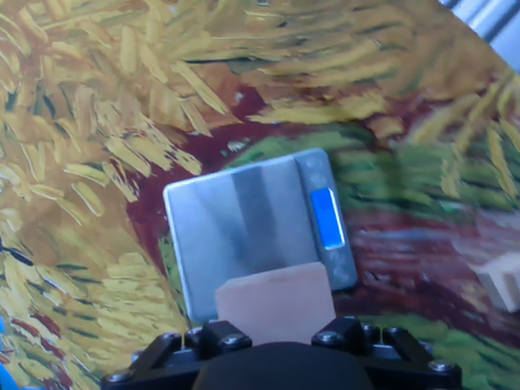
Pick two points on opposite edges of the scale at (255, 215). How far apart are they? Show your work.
Actual span ≈ 12.5 cm
Opposite edges: (176, 254), (341, 215)
Span in pixels = √((341 - 176)² + (254 - 215)²) = 170 px
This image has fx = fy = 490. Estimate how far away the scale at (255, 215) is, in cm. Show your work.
Distance = focal length × actual span / span in pixels = 490 × 12.5 / 170 = 36.0 cm
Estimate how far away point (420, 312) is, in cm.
35.8
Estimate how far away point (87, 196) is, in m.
0.375
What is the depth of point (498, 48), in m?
0.380
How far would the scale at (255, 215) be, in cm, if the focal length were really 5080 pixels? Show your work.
Distance = focal length × actual span / span in pixels = 5080 × 12.5 / 170 = 373.5 cm
